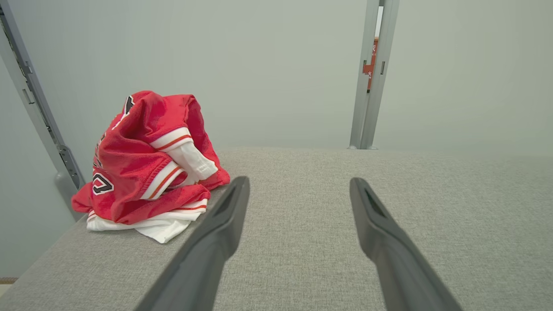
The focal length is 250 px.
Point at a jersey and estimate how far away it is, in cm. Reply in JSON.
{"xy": [141, 159], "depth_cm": 25.4}
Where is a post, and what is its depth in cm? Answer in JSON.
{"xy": [378, 76], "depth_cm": 70.2}
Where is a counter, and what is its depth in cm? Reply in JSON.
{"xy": [297, 300], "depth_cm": 21.0}
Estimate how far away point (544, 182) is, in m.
0.369
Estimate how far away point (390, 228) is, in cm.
7.8
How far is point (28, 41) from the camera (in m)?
0.642
